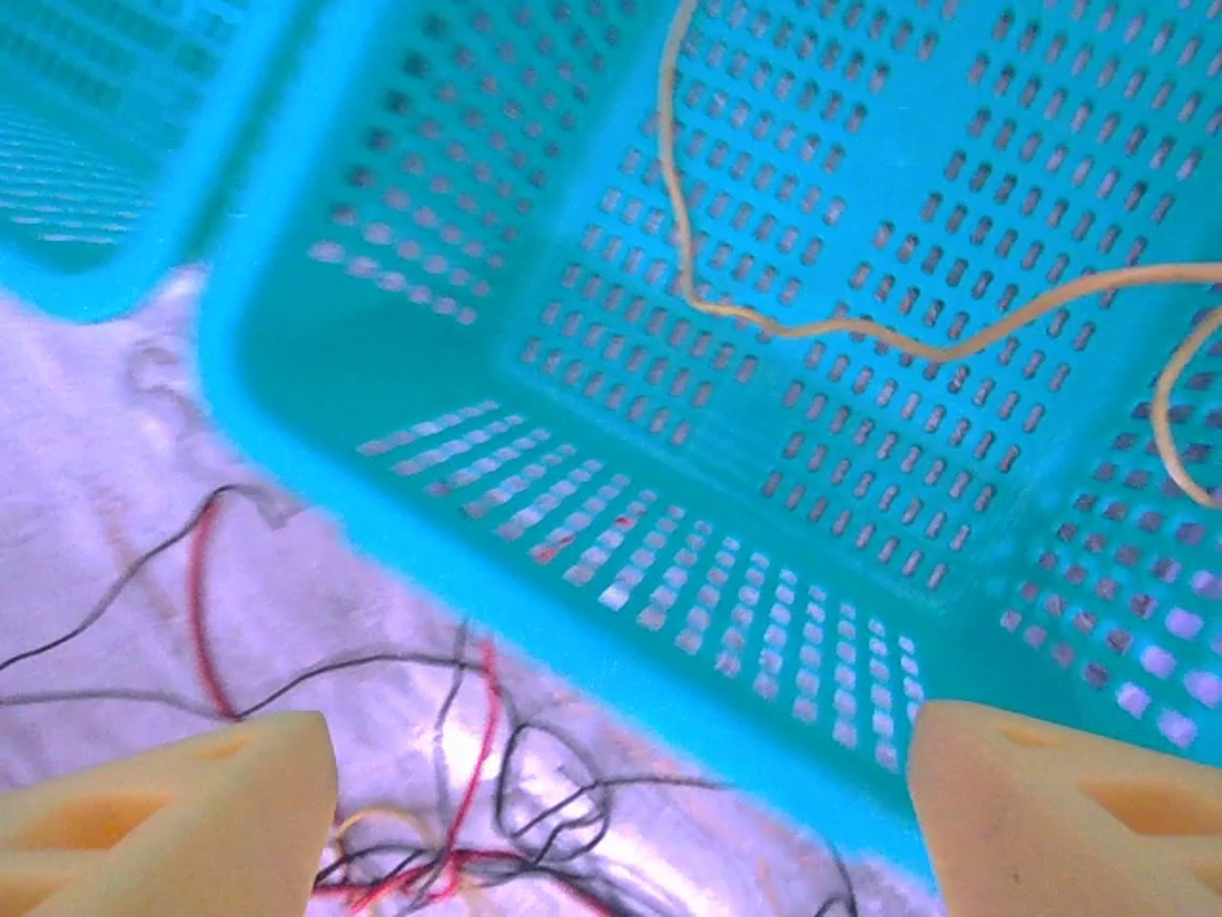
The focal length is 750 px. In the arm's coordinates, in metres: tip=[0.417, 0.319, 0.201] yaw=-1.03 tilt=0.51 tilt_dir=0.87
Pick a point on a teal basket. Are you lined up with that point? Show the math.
Teal basket: at (774, 545)
Where the gripper would land: (685, 616)
Offset right in the image ~ 0.023 m
Offset up in the image ~ 0.012 m
Image right, in the arm's axes = (cos(yaw), sin(yaw)) = (cos(-1.03), sin(-1.03)) = (0.515, -0.857)
Image up, in the arm's axes = (-sin(yaw), cos(yaw)) = (0.857, 0.515)
Move = offset right * image right + offset up * image up = 0.023 * (0.515, -0.857) + 0.012 * (0.857, 0.515) = (0.022, -0.014) m
Target = tip + move = (0.417, 0.319) + (0.022, -0.014) = (0.439, 0.305) m
Distance to move = sqrt(0.022**2 + (-0.014)**2) = 0.026 m
Lined up (within 0.02 m)? 0.026 >= 0.02, so no
